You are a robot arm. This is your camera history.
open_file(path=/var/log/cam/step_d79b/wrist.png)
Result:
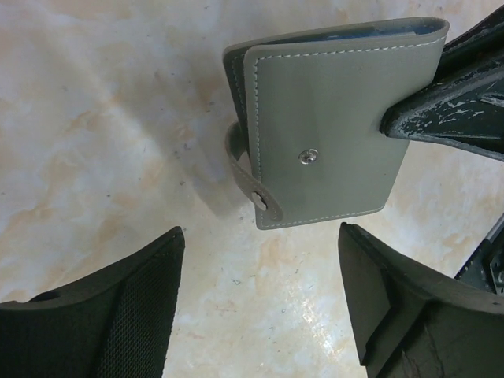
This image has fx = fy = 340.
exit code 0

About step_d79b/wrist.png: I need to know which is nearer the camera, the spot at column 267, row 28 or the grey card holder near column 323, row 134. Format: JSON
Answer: {"estimate": "grey card holder near column 323, row 134"}
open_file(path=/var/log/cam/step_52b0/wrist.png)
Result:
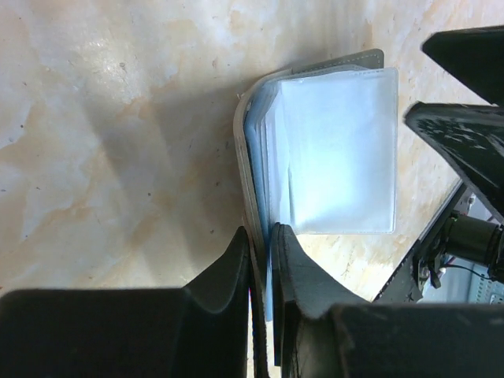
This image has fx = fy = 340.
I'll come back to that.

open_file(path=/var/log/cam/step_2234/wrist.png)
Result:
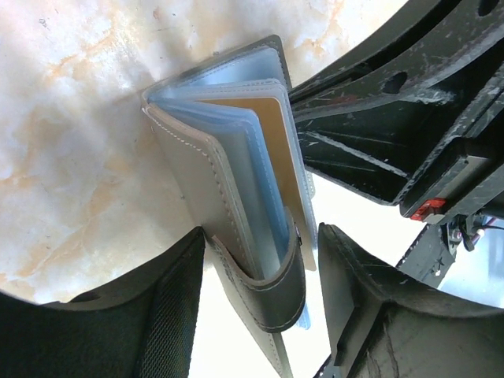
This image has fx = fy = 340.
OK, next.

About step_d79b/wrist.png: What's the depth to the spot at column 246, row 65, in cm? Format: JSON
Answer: {"estimate_cm": 11.0}
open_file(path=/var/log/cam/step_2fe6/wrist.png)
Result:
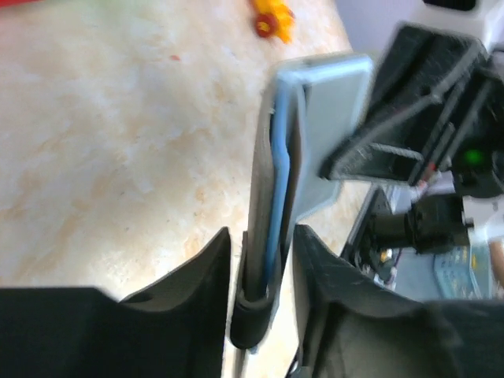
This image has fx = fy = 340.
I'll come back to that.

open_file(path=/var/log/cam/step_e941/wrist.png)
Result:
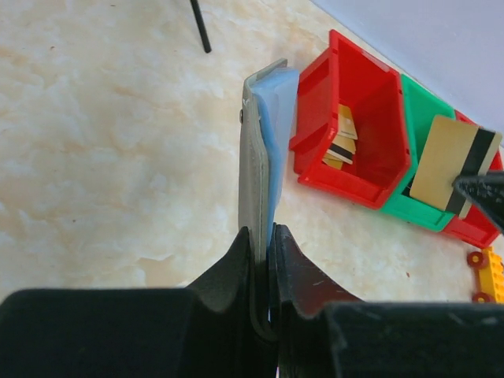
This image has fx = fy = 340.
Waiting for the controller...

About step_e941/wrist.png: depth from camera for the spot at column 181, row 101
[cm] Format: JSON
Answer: {"estimate_cm": 34.7}
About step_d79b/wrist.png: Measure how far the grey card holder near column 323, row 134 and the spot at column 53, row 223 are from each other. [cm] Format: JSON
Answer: {"estimate_cm": 12.8}
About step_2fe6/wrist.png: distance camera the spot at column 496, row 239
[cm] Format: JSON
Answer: {"estimate_cm": 43.5}
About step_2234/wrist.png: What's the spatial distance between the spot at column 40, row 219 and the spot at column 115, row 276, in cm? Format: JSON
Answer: {"estimate_cm": 4.2}
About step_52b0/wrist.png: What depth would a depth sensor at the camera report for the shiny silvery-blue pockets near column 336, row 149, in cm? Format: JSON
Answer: {"estimate_cm": 17.8}
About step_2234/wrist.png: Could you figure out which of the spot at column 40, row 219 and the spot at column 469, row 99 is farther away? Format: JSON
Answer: {"estimate": "spot at column 40, row 219"}
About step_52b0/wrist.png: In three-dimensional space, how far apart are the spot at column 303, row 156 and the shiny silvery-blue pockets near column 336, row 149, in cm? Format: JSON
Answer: {"estimate_cm": 1.8}
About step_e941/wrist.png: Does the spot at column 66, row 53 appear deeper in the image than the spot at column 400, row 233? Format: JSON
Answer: {"estimate": false}
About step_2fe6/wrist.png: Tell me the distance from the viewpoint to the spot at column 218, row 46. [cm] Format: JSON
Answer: {"estimate_cm": 35.8}
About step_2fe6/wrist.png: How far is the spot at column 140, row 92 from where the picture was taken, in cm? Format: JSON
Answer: {"estimate_cm": 27.5}
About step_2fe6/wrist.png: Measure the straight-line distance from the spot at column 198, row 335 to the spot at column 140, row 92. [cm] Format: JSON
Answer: {"estimate_cm": 24.0}
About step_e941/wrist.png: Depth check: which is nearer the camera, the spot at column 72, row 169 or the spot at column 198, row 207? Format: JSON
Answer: {"estimate": "spot at column 72, row 169"}
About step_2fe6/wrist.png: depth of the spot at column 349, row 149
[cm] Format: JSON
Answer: {"estimate_cm": 19.5}
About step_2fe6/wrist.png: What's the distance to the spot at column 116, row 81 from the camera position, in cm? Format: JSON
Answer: {"estimate_cm": 26.0}
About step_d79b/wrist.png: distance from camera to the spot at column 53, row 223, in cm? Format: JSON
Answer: {"estimate_cm": 15.8}
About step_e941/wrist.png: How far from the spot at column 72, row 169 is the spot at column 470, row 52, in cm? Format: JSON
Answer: {"estimate_cm": 65.0}
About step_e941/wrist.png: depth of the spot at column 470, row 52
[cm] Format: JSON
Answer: {"estimate_cm": 58.0}
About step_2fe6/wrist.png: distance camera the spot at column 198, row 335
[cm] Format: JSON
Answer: {"estimate_cm": 7.5}
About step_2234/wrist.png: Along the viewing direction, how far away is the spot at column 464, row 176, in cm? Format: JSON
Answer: {"estimate_cm": 12.3}
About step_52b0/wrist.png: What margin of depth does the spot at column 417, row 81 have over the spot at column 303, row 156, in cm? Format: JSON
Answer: {"estimate_cm": 12.9}
